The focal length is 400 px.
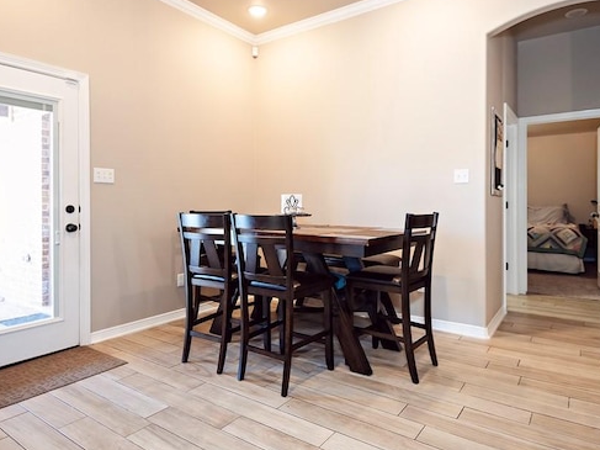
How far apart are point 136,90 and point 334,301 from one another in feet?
7.53

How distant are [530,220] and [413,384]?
599 centimetres

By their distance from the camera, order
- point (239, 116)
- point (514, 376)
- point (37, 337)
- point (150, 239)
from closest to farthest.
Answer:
point (514, 376), point (37, 337), point (150, 239), point (239, 116)

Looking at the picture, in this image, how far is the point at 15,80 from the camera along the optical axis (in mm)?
2583

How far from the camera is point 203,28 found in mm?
3720

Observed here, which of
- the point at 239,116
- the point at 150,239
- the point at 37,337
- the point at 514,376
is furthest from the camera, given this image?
the point at 239,116

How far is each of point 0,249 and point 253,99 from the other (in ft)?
8.76

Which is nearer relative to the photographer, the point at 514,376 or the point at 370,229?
the point at 514,376

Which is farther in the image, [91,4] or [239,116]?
[239,116]

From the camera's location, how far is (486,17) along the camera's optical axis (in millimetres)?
2908

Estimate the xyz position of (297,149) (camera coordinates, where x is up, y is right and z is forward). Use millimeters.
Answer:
(762, -18, 4018)

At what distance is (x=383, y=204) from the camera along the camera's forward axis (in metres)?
3.47

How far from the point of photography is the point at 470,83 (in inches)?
118

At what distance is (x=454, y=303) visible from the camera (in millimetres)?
3130

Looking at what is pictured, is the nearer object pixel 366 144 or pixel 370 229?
pixel 370 229

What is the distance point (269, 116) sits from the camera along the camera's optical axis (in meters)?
4.21

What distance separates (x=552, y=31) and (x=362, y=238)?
147 inches

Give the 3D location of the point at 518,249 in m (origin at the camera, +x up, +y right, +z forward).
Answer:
(-0.29, 2.55, 4.49)

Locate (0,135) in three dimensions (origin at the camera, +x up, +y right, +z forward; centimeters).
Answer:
(56, -184, 255)

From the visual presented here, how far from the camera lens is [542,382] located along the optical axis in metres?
2.18

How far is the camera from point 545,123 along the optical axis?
172 inches

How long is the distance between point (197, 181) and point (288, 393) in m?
2.26

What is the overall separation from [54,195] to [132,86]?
1.04 m
